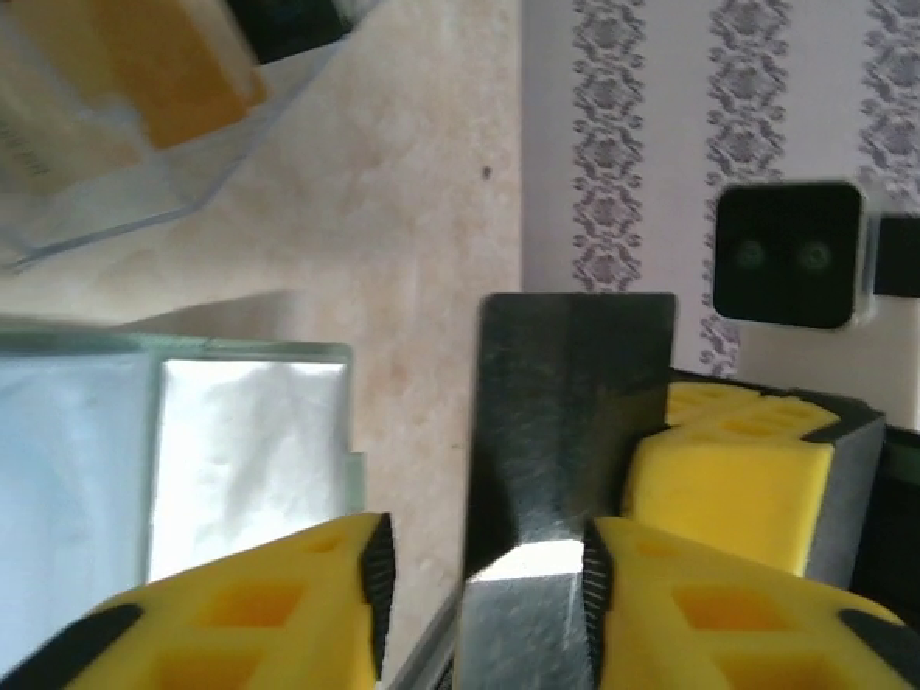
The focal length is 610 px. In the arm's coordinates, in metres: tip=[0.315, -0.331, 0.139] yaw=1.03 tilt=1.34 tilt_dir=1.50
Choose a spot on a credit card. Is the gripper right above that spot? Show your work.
Credit card: pixel (563, 411)
Spot straight below the gripper: (482, 544)
Offset right in the image ~ 0.010 m
Offset up in the image ~ 0.020 m
Image right, in the arm's axes = (cos(yaw), sin(yaw)) = (cos(1.03), sin(1.03)) = (0.515, 0.857)
Image up, in the arm's axes = (-sin(yaw), cos(yaw)) = (-0.857, 0.515)
Move = offset right * image right + offset up * image up = 0.010 * (0.515, 0.857) + 0.020 * (-0.857, 0.515) = (-0.012, 0.019) m
Target = tip + move = (0.315, -0.331) + (-0.012, 0.019) = (0.303, -0.312) m
Length of the move = sqrt((-0.012)**2 + 0.019**2) = 0.022 m
Lined up (within 0.02 m)? 0.022 >= 0.02, so no
